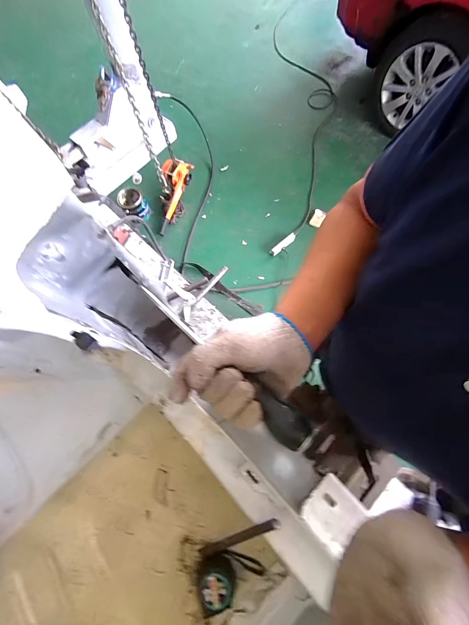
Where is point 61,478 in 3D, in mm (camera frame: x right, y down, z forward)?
(-330, 316, 511)

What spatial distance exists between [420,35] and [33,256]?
6.824 feet

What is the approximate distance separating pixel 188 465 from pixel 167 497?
6.8cm

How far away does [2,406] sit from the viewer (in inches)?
20.12

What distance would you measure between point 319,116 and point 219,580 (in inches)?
98.35

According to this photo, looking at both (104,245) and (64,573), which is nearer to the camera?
(104,245)

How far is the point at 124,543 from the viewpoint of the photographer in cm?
48.9

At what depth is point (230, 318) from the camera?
151.5 centimetres

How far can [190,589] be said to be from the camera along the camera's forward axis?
0.473 meters

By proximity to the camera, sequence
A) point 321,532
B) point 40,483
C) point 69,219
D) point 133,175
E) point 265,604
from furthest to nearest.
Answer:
point 133,175, point 40,483, point 265,604, point 321,532, point 69,219

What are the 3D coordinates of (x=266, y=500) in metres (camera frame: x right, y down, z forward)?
(0.048, 0.278, 0.396)

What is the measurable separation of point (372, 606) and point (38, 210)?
360 mm

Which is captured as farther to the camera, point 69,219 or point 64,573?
point 64,573

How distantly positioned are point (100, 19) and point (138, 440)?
145.3 cm

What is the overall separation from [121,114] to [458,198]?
5.228ft

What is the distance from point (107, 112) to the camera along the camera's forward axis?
1287 millimetres

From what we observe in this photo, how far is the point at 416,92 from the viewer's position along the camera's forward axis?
1.558 metres

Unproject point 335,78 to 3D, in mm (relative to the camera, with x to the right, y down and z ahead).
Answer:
(751, -1744, 2002)

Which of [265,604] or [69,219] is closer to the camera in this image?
[69,219]

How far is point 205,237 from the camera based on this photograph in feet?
5.309

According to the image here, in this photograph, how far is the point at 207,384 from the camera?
0.262 meters

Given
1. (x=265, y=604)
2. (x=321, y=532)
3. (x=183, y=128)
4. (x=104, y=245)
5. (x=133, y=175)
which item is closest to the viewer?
(x=104, y=245)

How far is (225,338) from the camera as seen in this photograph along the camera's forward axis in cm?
26.4
